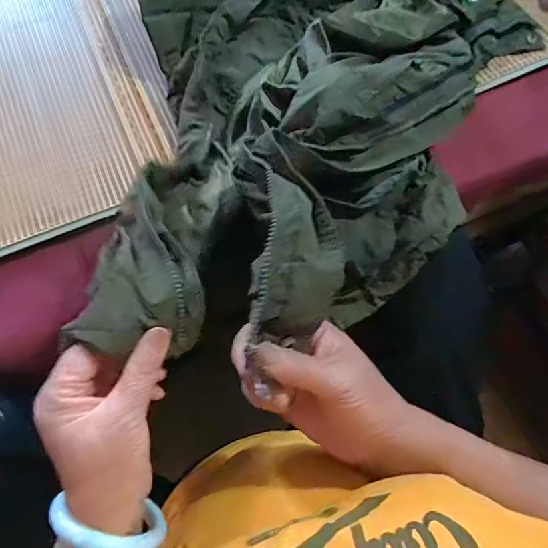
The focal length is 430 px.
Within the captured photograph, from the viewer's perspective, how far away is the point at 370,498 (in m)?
0.279

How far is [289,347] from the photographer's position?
0.968 ft

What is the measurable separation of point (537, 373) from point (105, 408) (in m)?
0.566

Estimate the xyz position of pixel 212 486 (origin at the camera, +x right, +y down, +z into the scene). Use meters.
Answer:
(-0.052, 0.169, 0.347)

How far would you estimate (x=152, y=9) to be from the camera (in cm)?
45.5

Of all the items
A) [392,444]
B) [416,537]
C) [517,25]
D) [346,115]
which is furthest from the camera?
[517,25]

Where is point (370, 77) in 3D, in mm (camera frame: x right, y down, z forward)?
(86, -184, 419)

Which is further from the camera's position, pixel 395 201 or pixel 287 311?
pixel 395 201

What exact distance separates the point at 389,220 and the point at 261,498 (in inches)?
9.79

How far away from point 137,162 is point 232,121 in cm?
10.9

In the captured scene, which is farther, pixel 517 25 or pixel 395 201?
pixel 517 25

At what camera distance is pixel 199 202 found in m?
0.394

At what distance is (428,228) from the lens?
1.354 ft

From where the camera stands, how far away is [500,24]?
1.829 feet

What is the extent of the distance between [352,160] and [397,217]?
6.5cm

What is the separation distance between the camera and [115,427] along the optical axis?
0.841ft

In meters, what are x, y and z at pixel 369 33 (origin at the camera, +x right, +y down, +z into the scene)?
(0.096, -0.255, 0.473)

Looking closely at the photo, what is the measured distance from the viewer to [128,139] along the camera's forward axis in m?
0.451

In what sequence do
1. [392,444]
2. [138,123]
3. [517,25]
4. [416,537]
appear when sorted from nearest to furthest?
[416,537] < [392,444] < [138,123] < [517,25]

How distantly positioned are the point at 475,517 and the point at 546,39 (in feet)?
1.870

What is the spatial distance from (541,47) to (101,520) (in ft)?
2.241

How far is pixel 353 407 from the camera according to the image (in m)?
0.299
